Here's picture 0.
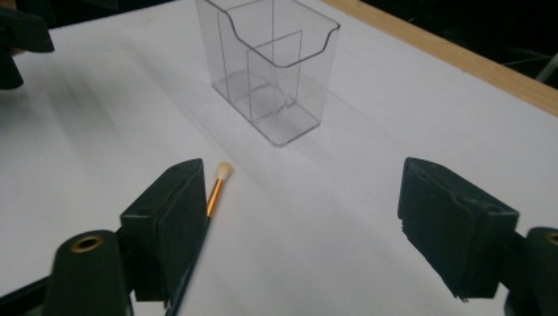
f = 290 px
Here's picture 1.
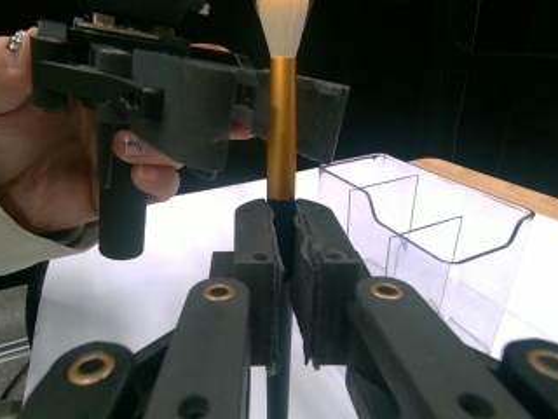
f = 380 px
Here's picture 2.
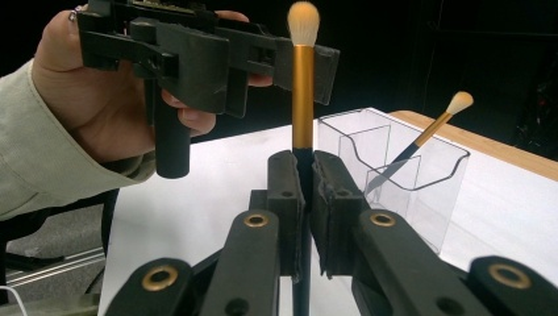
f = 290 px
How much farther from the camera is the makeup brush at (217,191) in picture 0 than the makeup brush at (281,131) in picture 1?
15.0 centimeters.
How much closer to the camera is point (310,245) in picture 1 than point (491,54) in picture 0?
133.4 centimeters.
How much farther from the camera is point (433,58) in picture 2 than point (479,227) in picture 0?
130.6 centimeters.
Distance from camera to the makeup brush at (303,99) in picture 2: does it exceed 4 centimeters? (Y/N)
Y.
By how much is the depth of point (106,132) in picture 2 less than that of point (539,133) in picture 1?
117.6 centimeters.
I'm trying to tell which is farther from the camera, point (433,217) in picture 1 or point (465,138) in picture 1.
Point (465,138) in picture 1.
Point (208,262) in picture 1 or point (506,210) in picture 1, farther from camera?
Point (208,262) in picture 1.
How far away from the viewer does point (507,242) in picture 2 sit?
26.5 centimeters.
